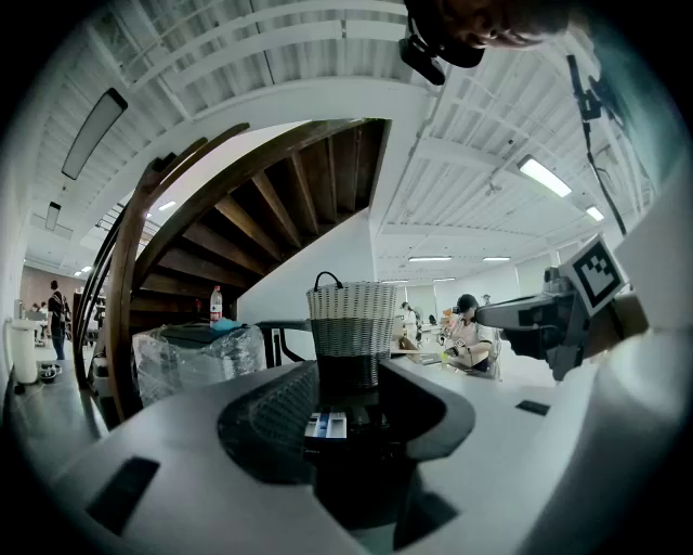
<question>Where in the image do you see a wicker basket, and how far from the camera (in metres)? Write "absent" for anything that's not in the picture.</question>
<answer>352,320, 0.61 meters</answer>
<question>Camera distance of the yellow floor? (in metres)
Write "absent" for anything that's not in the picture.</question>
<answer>absent</answer>
